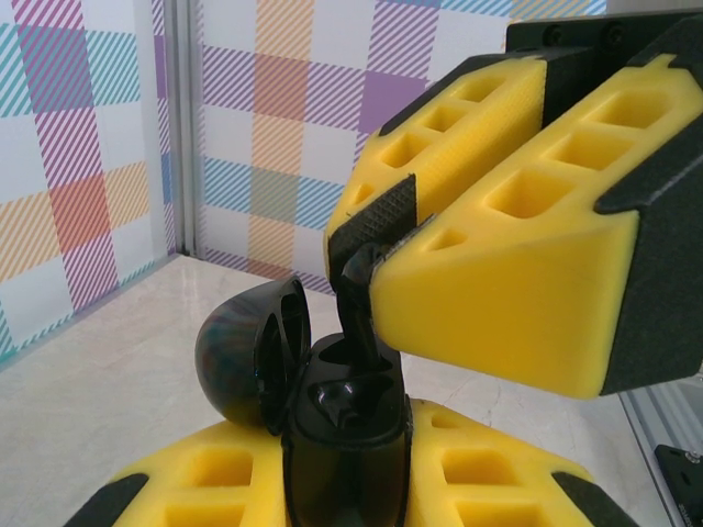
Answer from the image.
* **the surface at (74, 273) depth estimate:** 58.6 cm
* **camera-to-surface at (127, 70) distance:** 59.7 cm
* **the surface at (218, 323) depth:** 8.2 cm
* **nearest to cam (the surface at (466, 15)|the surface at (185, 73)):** the surface at (466, 15)
